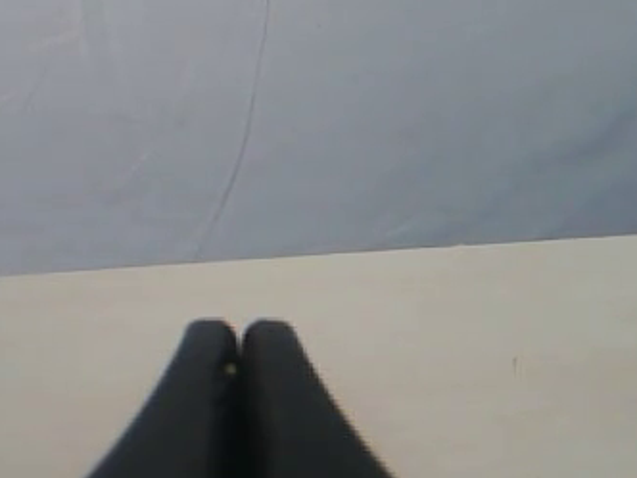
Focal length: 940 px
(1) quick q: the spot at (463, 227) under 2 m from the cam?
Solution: yep
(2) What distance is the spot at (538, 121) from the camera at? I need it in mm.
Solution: 874 mm
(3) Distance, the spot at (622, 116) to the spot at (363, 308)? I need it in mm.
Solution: 368 mm
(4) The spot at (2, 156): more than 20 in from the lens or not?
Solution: yep
